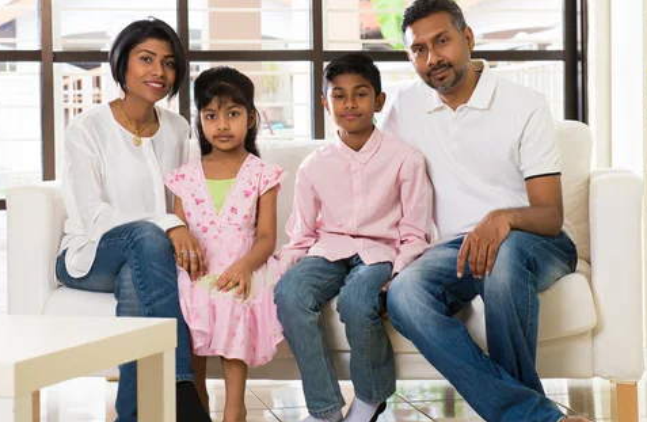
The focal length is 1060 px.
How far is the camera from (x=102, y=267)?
2439 mm

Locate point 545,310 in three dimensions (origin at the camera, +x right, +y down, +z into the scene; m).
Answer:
(0.50, 0.22, 2.39)

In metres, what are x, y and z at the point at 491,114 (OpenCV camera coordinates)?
(0.40, -0.23, 2.48)

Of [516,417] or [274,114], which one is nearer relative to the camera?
[516,417]

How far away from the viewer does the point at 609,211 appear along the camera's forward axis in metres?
2.43

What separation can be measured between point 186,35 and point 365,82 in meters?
1.34

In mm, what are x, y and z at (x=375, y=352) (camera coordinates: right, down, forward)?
(113, 310, 2327)

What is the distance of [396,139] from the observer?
2566 mm

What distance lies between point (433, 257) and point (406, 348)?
0.71ft

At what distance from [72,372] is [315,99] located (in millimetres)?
2437

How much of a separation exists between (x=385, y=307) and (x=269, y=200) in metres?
0.40

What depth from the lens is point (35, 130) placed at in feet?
12.6

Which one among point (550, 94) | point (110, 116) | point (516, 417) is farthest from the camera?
point (550, 94)

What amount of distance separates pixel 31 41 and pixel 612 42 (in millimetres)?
2039

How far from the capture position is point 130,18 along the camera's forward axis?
422cm

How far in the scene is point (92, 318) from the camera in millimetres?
1682

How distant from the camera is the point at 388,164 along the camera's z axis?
2.51m

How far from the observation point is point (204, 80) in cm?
256

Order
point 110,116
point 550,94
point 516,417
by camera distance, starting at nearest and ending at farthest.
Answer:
point 516,417
point 110,116
point 550,94

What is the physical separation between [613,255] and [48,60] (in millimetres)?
2096

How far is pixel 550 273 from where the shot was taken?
235 centimetres

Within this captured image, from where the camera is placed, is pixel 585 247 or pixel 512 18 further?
pixel 512 18

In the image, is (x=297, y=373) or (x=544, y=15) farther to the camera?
(x=544, y=15)
